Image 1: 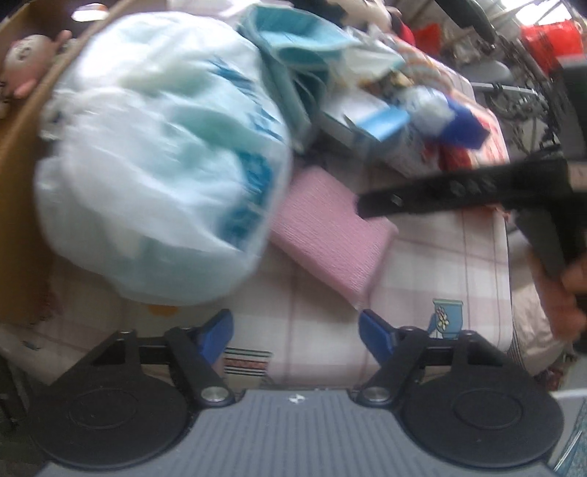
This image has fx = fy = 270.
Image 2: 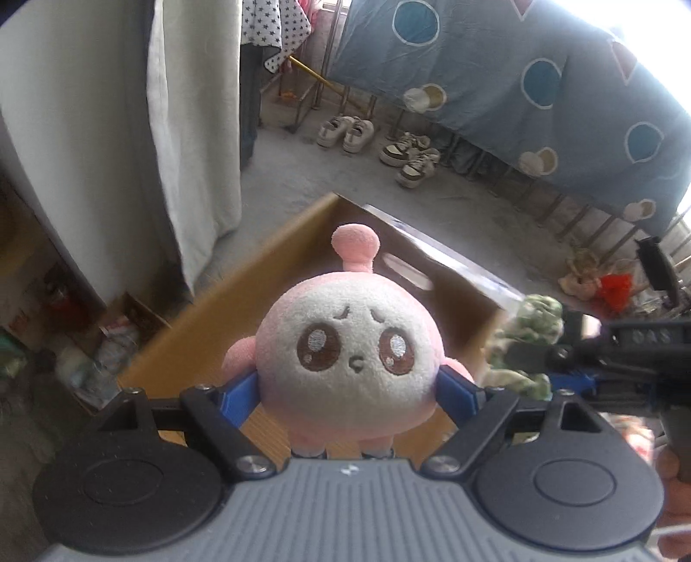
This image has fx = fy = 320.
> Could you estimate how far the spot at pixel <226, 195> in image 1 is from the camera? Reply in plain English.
122 mm.
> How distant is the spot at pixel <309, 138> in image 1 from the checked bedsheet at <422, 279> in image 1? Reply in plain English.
approx 194 mm
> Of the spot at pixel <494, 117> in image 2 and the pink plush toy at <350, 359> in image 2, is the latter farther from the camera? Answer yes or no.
No.
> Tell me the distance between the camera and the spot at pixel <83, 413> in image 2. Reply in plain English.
Roughly 594 mm from the viewpoint.
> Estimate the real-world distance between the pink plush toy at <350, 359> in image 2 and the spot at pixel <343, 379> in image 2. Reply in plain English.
It's about 8 mm.
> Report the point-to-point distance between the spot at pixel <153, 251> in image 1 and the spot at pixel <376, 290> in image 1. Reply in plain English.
Looks like 216 mm.
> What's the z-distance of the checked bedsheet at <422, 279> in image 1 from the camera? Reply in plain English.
Its depth is about 284 mm.
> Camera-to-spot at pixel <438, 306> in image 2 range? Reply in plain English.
I'd estimate 460 mm.
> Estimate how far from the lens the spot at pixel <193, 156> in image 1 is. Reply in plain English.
120 mm.
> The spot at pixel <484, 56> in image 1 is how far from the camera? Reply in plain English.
Its depth is about 850 mm.
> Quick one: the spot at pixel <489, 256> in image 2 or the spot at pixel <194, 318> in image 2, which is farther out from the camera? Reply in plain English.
The spot at pixel <489, 256> in image 2, I'd say.
